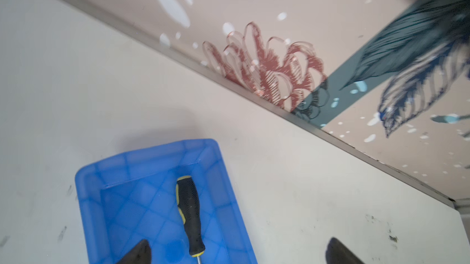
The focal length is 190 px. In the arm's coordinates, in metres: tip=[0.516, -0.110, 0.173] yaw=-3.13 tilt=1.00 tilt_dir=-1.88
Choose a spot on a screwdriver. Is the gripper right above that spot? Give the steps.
Screwdriver: pixel (190, 216)
Spot straight below the gripper: (180, 241)
Gap right in the picture ≈ 0.003 m
Gap up in the picture ≈ 0.024 m
Picture right, in the arm's axes = (cos(yaw), sin(yaw)) = (cos(-3.13), sin(-3.13)) = (-1.000, -0.012)
Picture up, in the arm's axes = (-sin(yaw), cos(yaw)) = (0.012, -1.000)
Move = gap right × picture right + gap up × picture up = 0.003 × (-1.000, -0.012) + 0.024 × (0.012, -1.000) = (-0.003, -0.024) m
New position = tip + move = (0.516, -0.110) + (-0.003, -0.024) = (0.513, -0.134) m
Length of the move = √((-0.003)² + (-0.024)²) = 0.024 m
Lined up (within 0.02 m)? 0.024 ≥ 0.02, so no
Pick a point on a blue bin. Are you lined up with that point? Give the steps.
Blue bin: pixel (87, 208)
Spot straight below the gripper: (180, 241)
Gap right in the picture ≈ -0.088 m
Gap up in the picture ≈ 0.024 m
Picture right, in the arm's axes = (cos(yaw), sin(yaw)) = (cos(-3.13), sin(-3.13)) = (-1.000, -0.012)
Picture up, in the arm's axes = (-sin(yaw), cos(yaw)) = (0.012, -1.000)
Move = gap right × picture right + gap up × picture up = -0.088 × (-1.000, -0.012) + 0.024 × (0.012, -1.000) = (0.088, -0.023) m
New position = tip + move = (0.516, -0.110) + (0.088, -0.023) = (0.604, -0.133) m
Length of the move = √(0.088² + (-0.023)²) = 0.091 m
Lined up (within 0.02 m)? 0.091 ≥ 0.02, so no
